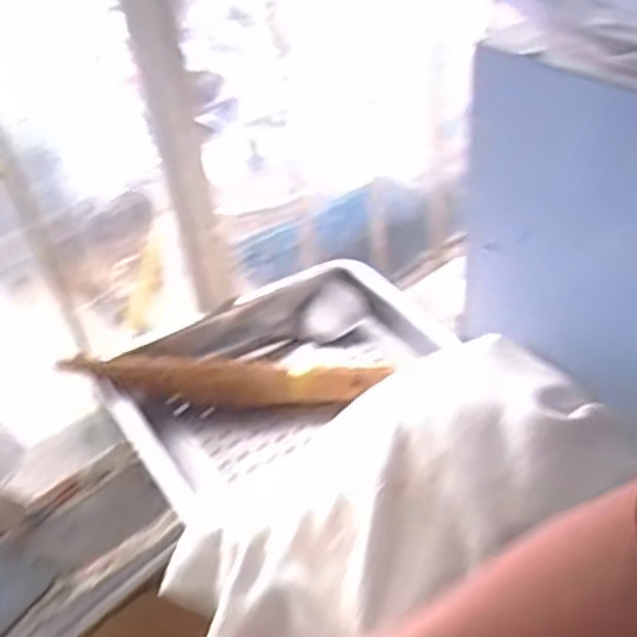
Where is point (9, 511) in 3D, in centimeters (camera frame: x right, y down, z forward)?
(-40.5, 25.5, 105.8)

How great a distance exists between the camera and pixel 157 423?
96.6 centimetres

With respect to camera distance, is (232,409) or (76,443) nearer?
(232,409)

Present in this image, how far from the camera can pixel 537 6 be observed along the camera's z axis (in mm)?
695

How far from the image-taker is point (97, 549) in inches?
43.37

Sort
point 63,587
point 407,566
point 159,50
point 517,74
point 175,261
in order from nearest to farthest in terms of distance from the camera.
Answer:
point 407,566
point 517,74
point 159,50
point 63,587
point 175,261

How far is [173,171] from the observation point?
3.380 ft

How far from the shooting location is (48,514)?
1.100 metres

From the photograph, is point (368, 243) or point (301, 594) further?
point (368, 243)

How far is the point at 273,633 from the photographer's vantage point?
642 millimetres

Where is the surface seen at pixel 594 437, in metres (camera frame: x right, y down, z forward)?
(0.244, 0.106, 0.695)

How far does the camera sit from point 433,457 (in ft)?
2.267

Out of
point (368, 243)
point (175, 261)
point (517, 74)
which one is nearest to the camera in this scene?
point (517, 74)

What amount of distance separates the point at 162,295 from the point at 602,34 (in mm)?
764

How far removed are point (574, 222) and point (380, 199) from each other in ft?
1.942

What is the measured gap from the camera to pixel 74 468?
3.808ft

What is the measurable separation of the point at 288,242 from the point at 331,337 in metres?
0.200

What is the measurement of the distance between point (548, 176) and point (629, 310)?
208 mm

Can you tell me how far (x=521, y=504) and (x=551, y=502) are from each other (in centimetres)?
2.6

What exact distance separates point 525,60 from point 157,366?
56.0 centimetres

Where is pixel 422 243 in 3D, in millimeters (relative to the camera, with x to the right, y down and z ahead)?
(191, -136, 1446)

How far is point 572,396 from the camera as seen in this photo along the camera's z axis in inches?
28.79

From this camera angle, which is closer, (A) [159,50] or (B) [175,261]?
(A) [159,50]
